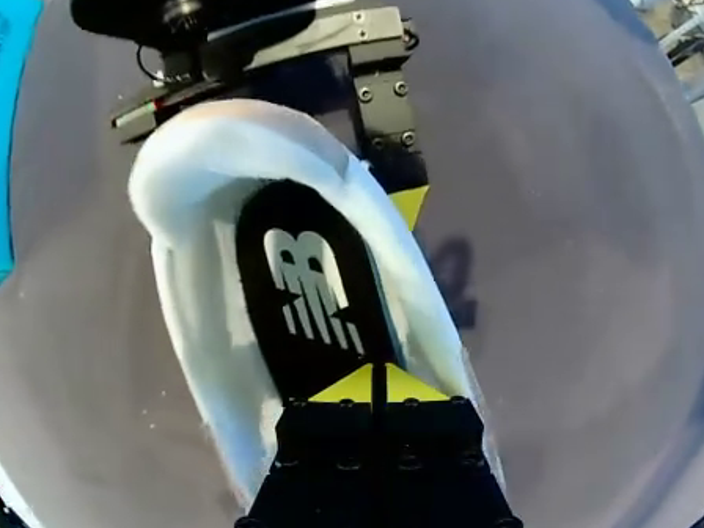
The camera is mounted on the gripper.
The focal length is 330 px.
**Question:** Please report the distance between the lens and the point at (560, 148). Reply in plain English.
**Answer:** Approximately 17.1 centimeters.

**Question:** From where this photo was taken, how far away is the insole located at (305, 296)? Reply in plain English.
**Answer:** Somewhere near 12.8 centimeters.

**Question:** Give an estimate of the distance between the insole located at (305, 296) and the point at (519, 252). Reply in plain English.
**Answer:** Just about 12.3 centimeters.

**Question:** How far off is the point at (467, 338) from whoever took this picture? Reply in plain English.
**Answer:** Around 17.5 centimeters.

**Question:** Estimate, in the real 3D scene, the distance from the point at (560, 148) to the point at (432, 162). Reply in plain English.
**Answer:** They're about 8.8 centimeters apart.

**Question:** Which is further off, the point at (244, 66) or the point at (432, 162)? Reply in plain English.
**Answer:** The point at (432, 162) is more distant.

